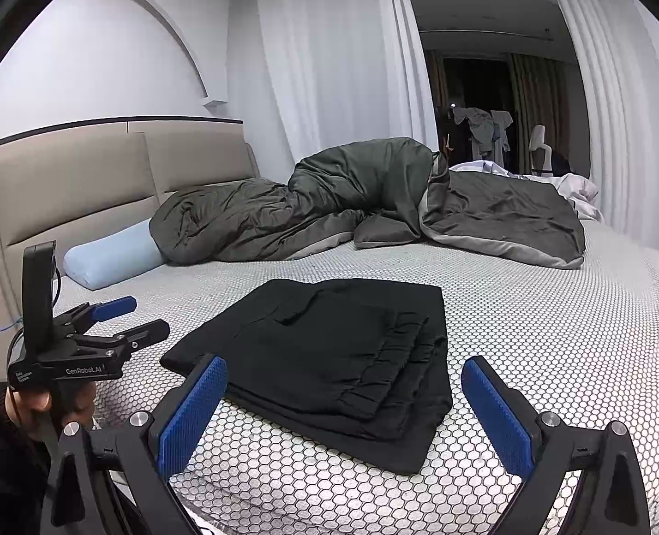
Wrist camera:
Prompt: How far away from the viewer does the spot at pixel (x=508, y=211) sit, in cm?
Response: 70.0 cm

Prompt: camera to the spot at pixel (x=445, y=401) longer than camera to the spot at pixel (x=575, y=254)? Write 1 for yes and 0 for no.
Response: 0

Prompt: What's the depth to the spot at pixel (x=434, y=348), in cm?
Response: 27.2 cm

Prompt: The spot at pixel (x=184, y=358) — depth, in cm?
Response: 20.2 cm

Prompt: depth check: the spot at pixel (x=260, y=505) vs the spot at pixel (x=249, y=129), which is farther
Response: The spot at pixel (x=249, y=129)

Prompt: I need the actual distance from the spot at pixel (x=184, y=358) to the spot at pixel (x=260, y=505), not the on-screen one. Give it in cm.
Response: 12.9 cm

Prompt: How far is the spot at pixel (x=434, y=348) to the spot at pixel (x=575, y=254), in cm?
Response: 50.9 cm

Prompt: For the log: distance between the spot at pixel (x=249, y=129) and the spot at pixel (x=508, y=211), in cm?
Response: 219.9 cm

